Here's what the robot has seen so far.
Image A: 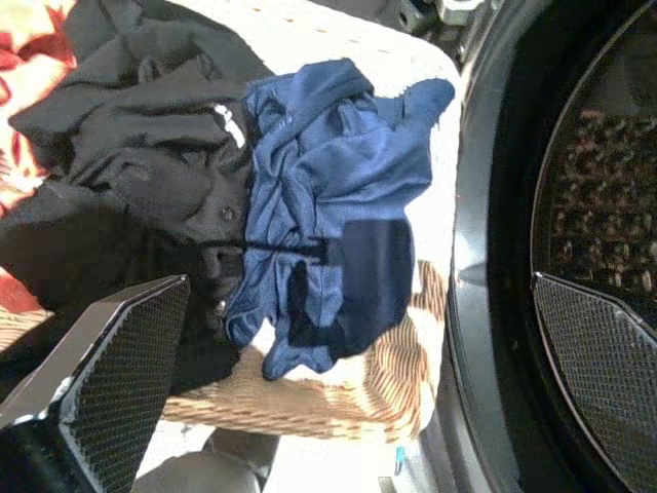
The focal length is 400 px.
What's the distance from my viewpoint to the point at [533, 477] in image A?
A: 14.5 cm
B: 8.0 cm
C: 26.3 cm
C
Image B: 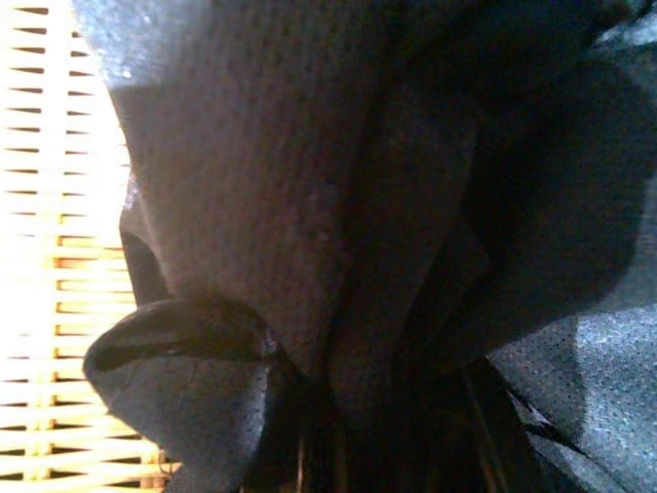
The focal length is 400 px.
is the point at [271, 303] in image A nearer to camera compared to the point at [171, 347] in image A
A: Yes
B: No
B
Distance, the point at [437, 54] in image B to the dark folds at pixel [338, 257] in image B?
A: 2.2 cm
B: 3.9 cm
B
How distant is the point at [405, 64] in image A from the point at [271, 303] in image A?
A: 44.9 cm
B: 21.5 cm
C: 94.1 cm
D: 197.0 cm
B
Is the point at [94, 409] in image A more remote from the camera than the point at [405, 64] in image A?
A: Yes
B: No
B
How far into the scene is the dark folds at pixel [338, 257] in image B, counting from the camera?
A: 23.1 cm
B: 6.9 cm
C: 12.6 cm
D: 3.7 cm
B
